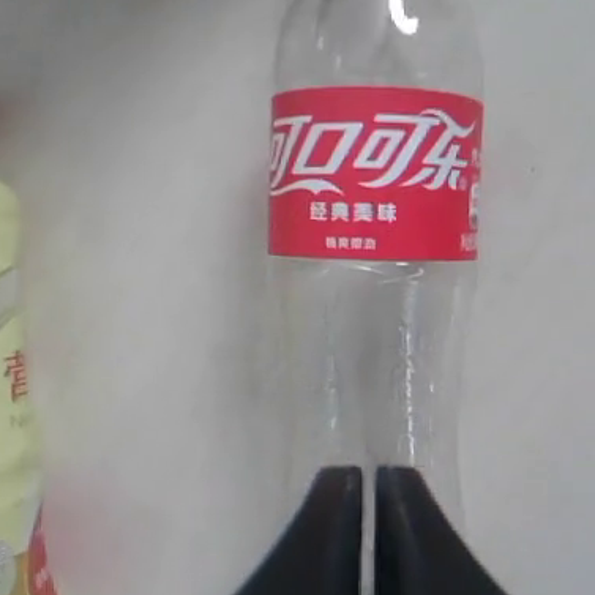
I need the width of the red label at 376,164. Tell me briefly.
Answer: Probably around 5.8 cm.
Tell me how far into the scene the red label at 376,164 sits, measured from the camera. Tell me briefly.
Answer: Estimated at 19.9 cm.
